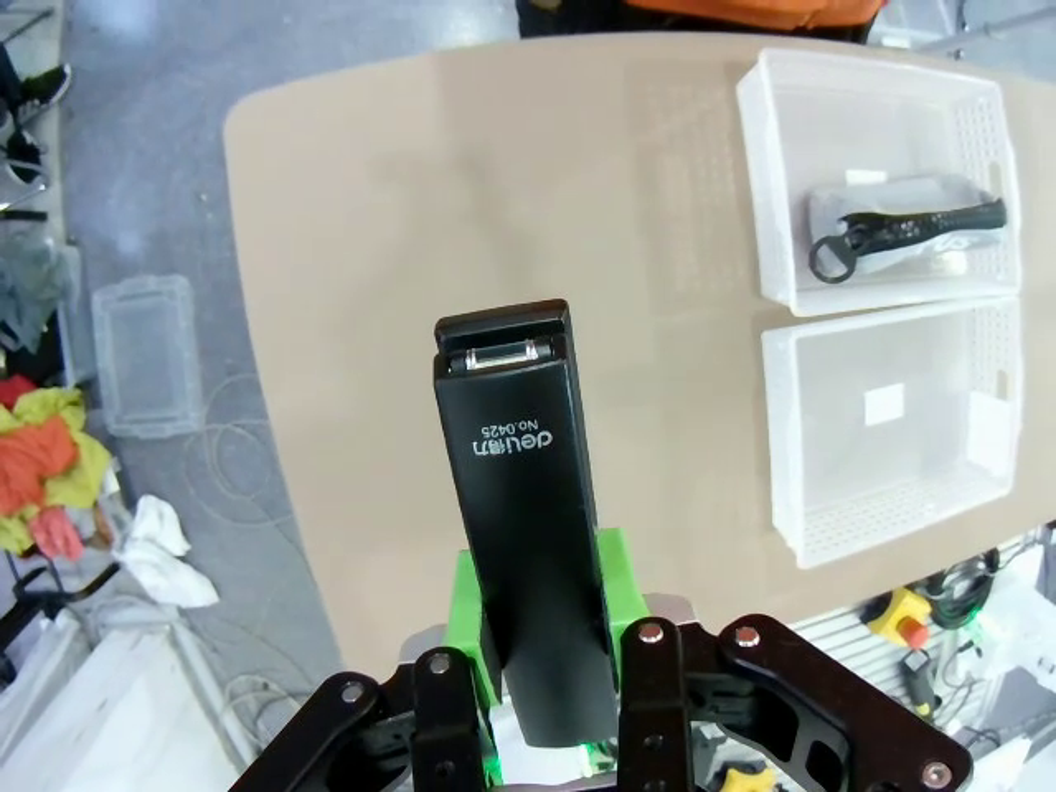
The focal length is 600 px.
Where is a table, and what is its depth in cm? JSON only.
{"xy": [494, 183], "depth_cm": 45.7}
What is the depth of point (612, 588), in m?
0.122
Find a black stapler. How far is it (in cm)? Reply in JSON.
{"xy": [520, 512], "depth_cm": 11.9}
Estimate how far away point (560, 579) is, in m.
0.123
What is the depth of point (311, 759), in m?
0.083
